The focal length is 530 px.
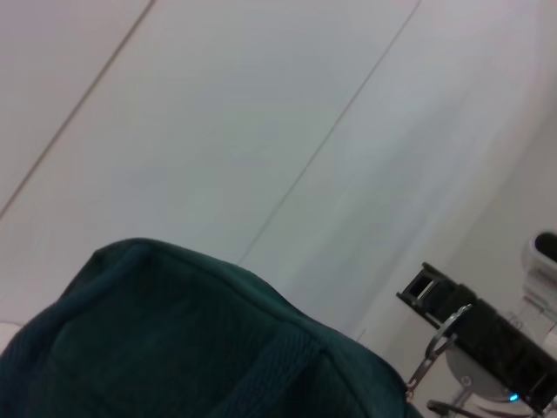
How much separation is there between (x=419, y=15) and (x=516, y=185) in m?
1.178

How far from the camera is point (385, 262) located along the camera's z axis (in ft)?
4.266

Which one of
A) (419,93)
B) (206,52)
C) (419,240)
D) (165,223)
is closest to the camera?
(206,52)

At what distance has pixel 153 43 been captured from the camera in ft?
1.593

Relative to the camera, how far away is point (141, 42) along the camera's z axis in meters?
0.476

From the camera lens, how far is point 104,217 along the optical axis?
549mm

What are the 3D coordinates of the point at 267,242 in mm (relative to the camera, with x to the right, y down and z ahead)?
(-9, 48, 825)

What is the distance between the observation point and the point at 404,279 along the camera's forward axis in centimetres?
150.2

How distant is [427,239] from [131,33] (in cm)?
116.9

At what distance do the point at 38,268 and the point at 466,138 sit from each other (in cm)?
103.6

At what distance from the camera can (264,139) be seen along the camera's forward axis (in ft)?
2.238

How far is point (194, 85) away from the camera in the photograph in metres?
0.547

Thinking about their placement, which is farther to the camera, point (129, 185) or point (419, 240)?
point (419, 240)

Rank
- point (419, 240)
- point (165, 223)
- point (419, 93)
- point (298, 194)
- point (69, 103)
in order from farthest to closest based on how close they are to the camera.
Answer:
1. point (419, 240)
2. point (419, 93)
3. point (298, 194)
4. point (165, 223)
5. point (69, 103)

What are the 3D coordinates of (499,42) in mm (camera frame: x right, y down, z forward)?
(462, -347, 1096)

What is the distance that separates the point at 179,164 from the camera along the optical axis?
0.590m

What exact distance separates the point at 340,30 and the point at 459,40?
375 mm

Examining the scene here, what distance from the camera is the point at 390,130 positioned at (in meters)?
0.940

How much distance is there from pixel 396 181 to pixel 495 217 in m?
0.864

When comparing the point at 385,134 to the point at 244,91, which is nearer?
the point at 244,91

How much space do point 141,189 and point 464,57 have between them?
717 mm

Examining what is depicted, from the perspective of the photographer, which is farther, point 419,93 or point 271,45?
point 419,93

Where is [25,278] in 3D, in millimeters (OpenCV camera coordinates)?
(-238, 64, 516)
